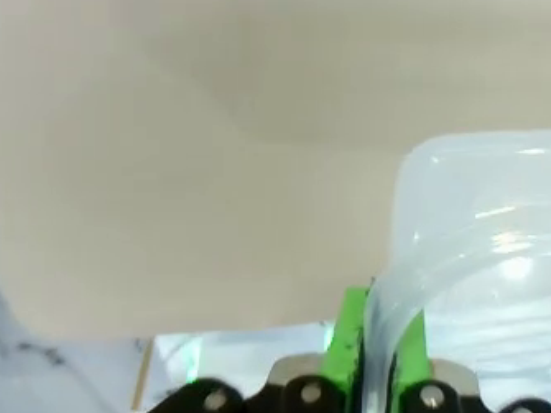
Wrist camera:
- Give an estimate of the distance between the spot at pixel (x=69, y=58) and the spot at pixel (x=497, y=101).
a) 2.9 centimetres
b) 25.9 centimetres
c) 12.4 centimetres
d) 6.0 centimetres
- b
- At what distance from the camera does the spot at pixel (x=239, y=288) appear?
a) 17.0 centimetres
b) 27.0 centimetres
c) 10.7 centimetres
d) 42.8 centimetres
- d
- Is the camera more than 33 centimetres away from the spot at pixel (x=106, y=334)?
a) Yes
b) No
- a
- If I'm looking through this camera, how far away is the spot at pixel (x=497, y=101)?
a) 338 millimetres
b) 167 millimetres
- a
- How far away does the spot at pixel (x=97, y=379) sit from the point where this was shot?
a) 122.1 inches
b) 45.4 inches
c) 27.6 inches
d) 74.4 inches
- d
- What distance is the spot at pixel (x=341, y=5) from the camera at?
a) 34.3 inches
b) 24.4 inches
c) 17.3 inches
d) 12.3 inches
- d
